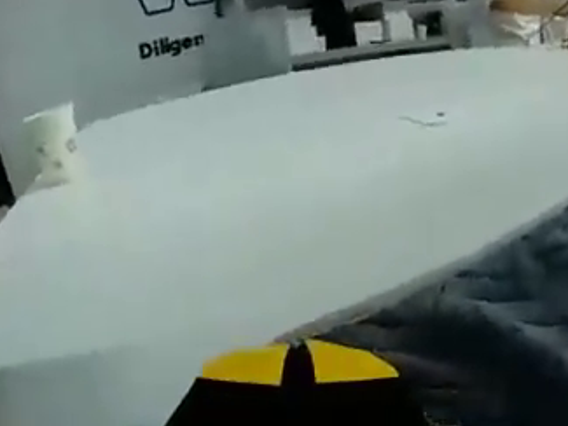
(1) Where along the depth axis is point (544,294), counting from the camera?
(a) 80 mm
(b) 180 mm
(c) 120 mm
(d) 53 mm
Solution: (c)
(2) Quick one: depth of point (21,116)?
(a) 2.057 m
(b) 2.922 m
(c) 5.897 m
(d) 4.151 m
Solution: (a)
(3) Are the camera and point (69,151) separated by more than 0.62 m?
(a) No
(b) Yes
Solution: (a)
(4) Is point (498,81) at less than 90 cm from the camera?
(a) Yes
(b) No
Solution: (a)
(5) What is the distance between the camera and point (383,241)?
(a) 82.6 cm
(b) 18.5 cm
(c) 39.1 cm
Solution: (b)
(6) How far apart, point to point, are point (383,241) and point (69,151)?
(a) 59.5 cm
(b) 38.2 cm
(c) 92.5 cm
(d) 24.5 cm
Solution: (b)
